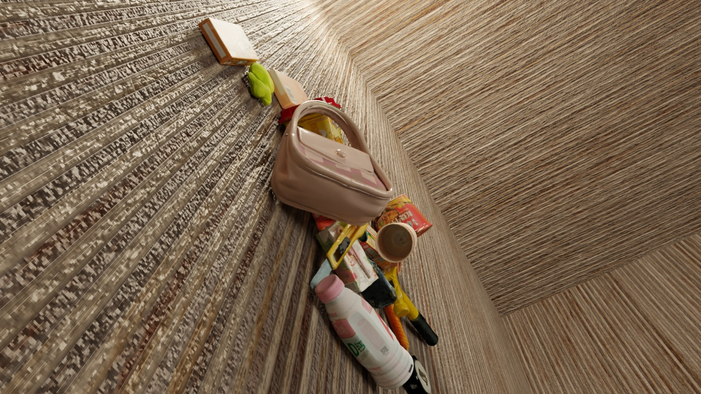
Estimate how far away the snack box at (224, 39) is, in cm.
90.1
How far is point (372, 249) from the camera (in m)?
1.111
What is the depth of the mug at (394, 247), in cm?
111.1
